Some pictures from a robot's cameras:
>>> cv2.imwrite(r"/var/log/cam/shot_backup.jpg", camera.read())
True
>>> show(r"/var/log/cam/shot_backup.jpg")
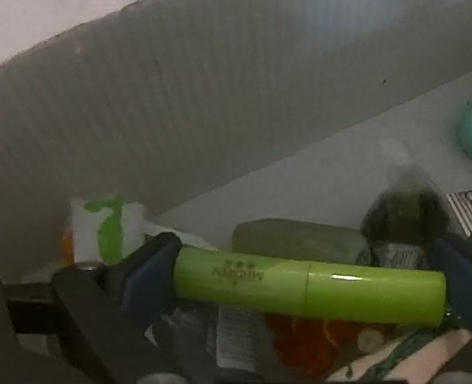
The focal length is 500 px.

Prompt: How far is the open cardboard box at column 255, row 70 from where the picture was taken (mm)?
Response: 156 mm

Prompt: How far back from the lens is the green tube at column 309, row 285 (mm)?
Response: 147 mm

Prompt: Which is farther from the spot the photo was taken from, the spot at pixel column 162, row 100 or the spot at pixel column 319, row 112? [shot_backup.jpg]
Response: the spot at pixel column 319, row 112

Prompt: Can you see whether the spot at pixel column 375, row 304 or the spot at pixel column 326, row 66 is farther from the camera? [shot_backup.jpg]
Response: the spot at pixel column 326, row 66

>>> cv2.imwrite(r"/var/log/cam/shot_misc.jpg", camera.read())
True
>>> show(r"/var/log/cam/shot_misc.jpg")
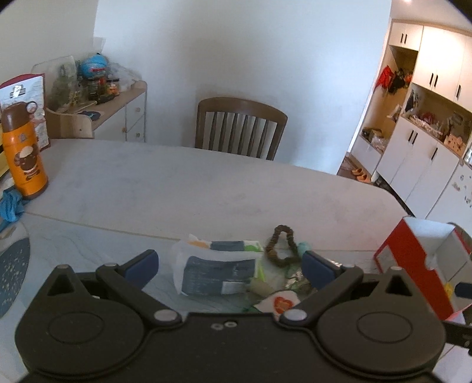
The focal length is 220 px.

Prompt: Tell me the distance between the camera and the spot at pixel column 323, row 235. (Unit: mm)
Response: 403 mm

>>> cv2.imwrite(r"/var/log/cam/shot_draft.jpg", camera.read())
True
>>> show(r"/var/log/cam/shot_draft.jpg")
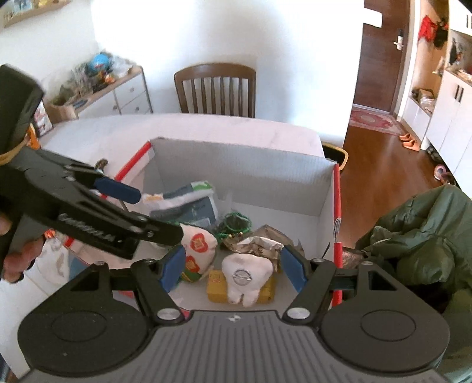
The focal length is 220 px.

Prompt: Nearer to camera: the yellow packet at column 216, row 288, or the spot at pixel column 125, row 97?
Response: the yellow packet at column 216, row 288

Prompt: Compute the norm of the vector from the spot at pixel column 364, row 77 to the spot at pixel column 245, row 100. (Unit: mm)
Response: 2017 mm

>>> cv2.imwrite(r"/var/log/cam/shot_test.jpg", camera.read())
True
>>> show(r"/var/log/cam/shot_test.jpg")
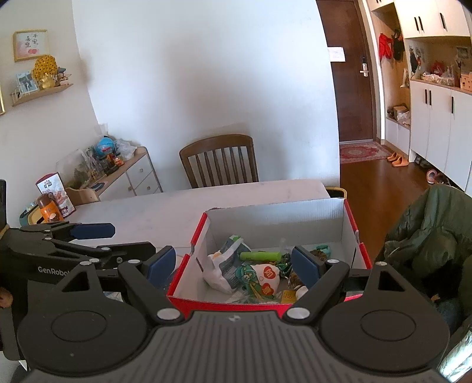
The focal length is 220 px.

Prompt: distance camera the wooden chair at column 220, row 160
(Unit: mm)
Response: 1337 mm

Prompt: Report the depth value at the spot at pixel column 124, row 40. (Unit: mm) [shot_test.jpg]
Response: 1038 mm

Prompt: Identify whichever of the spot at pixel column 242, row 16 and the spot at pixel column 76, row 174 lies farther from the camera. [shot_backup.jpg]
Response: the spot at pixel column 76, row 174

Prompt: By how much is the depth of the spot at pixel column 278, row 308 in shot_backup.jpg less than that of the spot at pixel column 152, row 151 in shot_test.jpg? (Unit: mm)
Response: 1298 mm

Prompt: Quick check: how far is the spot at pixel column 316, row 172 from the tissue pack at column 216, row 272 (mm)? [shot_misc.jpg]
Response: 463 mm

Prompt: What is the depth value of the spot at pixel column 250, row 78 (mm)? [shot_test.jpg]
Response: 1137 mm

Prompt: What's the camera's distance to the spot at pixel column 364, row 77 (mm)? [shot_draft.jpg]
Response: 2038 mm

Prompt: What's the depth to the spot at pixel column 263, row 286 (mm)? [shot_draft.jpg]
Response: 228 mm

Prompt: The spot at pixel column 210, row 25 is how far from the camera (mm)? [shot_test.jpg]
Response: 978 mm

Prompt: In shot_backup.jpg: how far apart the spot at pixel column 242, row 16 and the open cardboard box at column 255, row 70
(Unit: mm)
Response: 25 mm

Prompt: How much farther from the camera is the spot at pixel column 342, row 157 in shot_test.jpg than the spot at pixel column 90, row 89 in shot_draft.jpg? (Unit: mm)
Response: 1403 mm

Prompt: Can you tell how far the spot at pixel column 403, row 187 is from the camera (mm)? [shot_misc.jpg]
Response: 1852 mm

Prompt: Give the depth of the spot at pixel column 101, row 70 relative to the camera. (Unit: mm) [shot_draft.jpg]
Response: 1009 mm

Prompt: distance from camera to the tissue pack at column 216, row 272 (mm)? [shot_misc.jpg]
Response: 259 mm

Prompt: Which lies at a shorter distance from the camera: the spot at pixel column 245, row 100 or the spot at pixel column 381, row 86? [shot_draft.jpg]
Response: the spot at pixel column 245, row 100

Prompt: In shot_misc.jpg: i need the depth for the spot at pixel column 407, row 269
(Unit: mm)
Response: 264 mm

